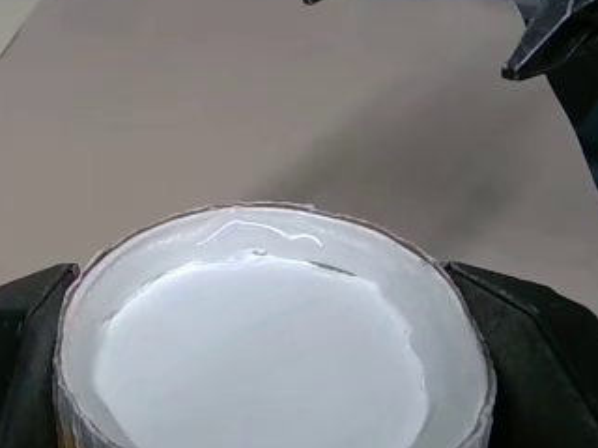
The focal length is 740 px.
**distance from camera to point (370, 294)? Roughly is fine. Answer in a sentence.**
Its depth is about 9 centimetres.

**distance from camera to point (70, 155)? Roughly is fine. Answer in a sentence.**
Its depth is about 43 centimetres.

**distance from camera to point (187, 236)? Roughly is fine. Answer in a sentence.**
Its depth is about 10 centimetres.

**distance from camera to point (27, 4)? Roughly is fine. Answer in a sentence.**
Its depth is about 60 centimetres.

